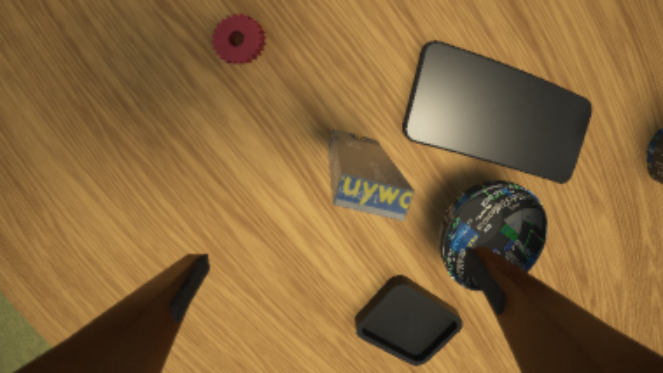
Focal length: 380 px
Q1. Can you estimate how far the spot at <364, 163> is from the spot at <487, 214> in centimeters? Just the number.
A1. 14.9

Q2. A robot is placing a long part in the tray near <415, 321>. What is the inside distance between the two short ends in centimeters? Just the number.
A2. 7.0

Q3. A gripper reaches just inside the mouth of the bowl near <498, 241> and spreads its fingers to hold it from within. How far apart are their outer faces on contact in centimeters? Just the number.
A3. 8.2

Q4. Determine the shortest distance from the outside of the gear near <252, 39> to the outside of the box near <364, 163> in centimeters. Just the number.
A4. 7.0

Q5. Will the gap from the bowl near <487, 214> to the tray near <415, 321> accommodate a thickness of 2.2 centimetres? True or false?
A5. true

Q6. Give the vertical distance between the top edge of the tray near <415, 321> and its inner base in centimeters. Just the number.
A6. 1.0

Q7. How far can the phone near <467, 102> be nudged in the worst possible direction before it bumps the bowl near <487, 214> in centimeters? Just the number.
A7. 1.4

